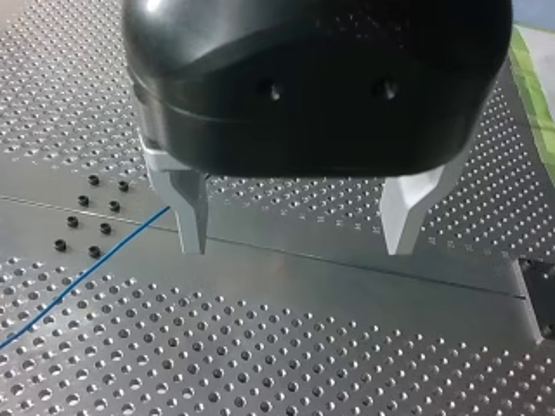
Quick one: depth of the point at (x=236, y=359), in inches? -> Approximately 16.5 inches.
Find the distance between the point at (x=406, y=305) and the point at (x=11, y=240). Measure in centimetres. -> Approximately 36.3 centimetres.
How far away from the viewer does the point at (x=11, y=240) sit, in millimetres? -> Approximately 459 millimetres.
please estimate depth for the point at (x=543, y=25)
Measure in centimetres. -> Approximately 118.4 centimetres.
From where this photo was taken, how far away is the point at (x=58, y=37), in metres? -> Approximately 0.707 metres.
